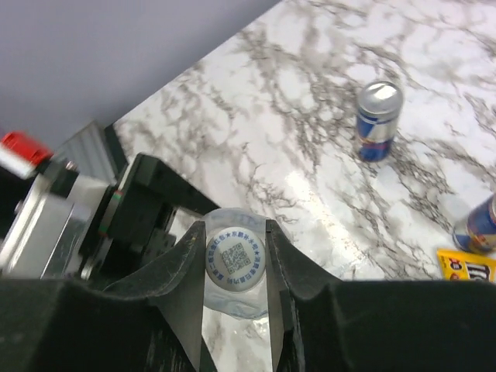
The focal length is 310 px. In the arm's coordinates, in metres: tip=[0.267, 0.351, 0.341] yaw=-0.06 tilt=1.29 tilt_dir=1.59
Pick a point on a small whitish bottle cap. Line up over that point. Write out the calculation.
Small whitish bottle cap: at (235, 263)
Where the gripper would land: (237, 227)
Offset right in the picture: about 0.001 m
Offset up in the picture: about -0.019 m
Picture right, in the arm's axes = (cos(yaw), sin(yaw)) = (cos(-0.06), sin(-0.06)) = (0.998, -0.060)
Picture up, in the arm's axes = (-sin(yaw), cos(yaw)) = (0.060, 0.998)
Move = offset right * picture right + offset up * picture up = 0.001 * (0.998, -0.060) + (-0.019) * (0.060, 0.998) = (0.000, -0.019) m
Goal = tip + move = (0.267, 0.351) + (0.000, -0.019) = (0.267, 0.332) m
Length of the move = sqrt(0.000^2 + (-0.019)^2) = 0.019 m
Already lined up (within 0.02 m)? 0.019 < 0.02, so yes
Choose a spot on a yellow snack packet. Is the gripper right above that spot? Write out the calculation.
Yellow snack packet: at (459, 265)
Where the gripper would land: (237, 227)
Offset right in the picture: about 0.191 m
Offset up in the picture: about 0.013 m, after correcting for the viewing angle (in raw pixels, the point is below the landing spot)
Picture right, in the arm's axes = (cos(yaw), sin(yaw)) = (cos(-0.06), sin(-0.06)) = (0.998, -0.060)
Picture up, in the arm's axes = (-sin(yaw), cos(yaw)) = (0.060, 0.998)
Move = offset right * picture right + offset up * picture up = 0.191 * (0.998, -0.060) + 0.013 * (0.060, 0.998) = (0.191, 0.002) m
Goal = tip + move = (0.267, 0.351) + (0.191, 0.002) = (0.458, 0.353) m
Length of the move = sqrt(0.191^2 + 0.002^2) = 0.191 m
Lined up (within 0.02 m)? 0.191 >= 0.02, so no
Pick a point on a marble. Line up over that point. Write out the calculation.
Marble: at (253, 124)
Where the gripper would land: (237, 227)
Offset right in the picture: about -0.071 m, after correcting for the viewing angle (in raw pixels, the point is right of the landing spot)
Offset up in the picture: about 0.285 m
Picture right, in the arm's axes = (cos(yaw), sin(yaw)) = (cos(-0.06), sin(-0.06)) = (0.998, -0.060)
Picture up, in the arm's axes = (-sin(yaw), cos(yaw)) = (0.060, 0.998)
Move = offset right * picture right + offset up * picture up = -0.071 * (0.998, -0.060) + 0.285 * (0.060, 0.998) = (-0.054, 0.289) m
Goal = tip + move = (0.267, 0.351) + (-0.054, 0.289) = (0.213, 0.640) m
Length of the move = sqrt((-0.054)^2 + 0.289^2) = 0.294 m
Already lined up (within 0.02 m)? 0.294 >= 0.02, so no
